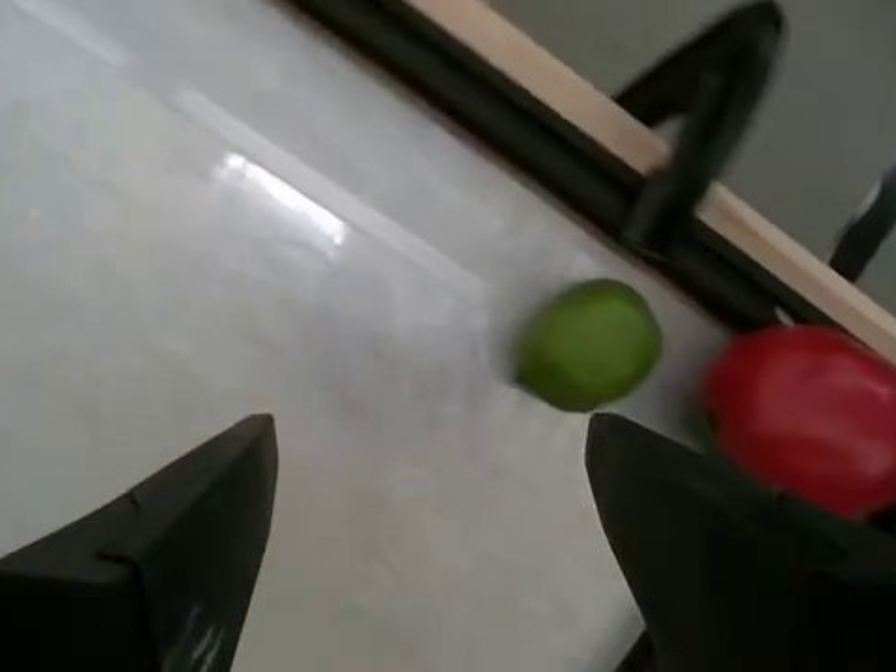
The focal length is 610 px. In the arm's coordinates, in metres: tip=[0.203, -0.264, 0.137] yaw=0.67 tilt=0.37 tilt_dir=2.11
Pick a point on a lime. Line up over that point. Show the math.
Lime: pixel (590, 344)
Spot straight below the gripper: (388, 388)
Error right in the image ≈ 0.069 m
Error up in the image ≈ 0.018 m
Image right, in the arm's axes = (cos(yaw), sin(yaw)) = (cos(0.67), sin(0.67)) = (0.784, 0.621)
Image up, in the arm's axes = (-sin(yaw), cos(yaw)) = (-0.621, 0.784)
Move = error right × image right + error up × image up = 0.069 × (0.784, 0.621) + 0.018 × (-0.621, 0.784) = (0.043, 0.057) m
Goal = tip + move = (0.203, -0.264) + (0.043, 0.057) = (0.246, -0.207) m
Distance to move = √(0.043² + 0.057²) = 0.071 m
Lined up before moving (within 0.02 m)? 0.071 ≥ 0.02, so no
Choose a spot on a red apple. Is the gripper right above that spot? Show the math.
Red apple: pixel (814, 419)
Spot straight below the gripper: (388, 388)
Error right in the image ≈ 0.129 m
Error up in the image ≈ -0.006 m
Image right, in the arm's axes = (cos(yaw), sin(yaw)) = (cos(0.67), sin(0.67)) = (0.784, 0.621)
Image up, in the arm's axes = (-sin(yaw), cos(yaw)) = (-0.621, 0.784)
Move = error right × image right + error up × image up = 0.129 × (0.784, 0.621) + (-0.006) × (-0.621, 0.784) = (0.105, 0.075) m
Goal = tip + move = (0.203, -0.264) + (0.105, 0.075) = (0.308, -0.189) m
Distance to move = √(0.105² + 0.075²) = 0.129 m
Lined up (within 0.02 m)? 0.129 ≥ 0.02, so no
